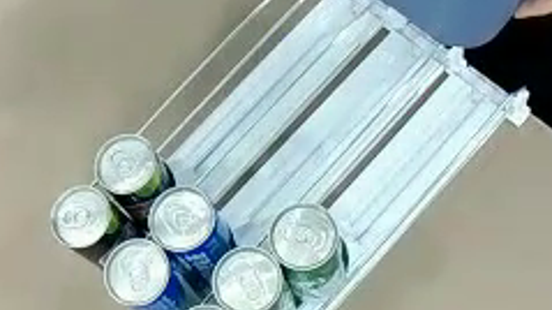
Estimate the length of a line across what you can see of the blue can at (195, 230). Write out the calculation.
True size ≈ 4.7 cm
Opposite edges: (172, 255), (216, 210)
Size in the image = √((216 - 172)² + (255 - 210)²) = 63 px
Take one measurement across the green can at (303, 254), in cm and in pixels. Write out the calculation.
True size ≈ 4.7 cm
Opposite edges: (282, 265), (340, 236)
Size in the image = √((340 - 282)² + (265 - 236)²) = 65 px
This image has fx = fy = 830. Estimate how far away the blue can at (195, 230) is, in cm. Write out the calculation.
Depth = focal length · true size / size in the image = 830 · 4.7 / 63 = 61.9 cm
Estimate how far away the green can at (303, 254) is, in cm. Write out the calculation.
Depth = focal length · true size / size in the image = 830 · 4.7 / 65 = 60.0 cm
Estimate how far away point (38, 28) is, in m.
0.870
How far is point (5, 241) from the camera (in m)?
0.799
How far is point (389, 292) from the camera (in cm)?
72.6
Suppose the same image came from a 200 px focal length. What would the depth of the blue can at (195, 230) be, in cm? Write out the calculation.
Depth = focal length · true size / size in the image = 200 · 4.7 / 63 = 14.9 cm
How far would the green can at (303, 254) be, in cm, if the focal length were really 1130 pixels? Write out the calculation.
Depth = focal length · true size / size in the image = 1130 · 4.7 / 65 = 81.7 cm
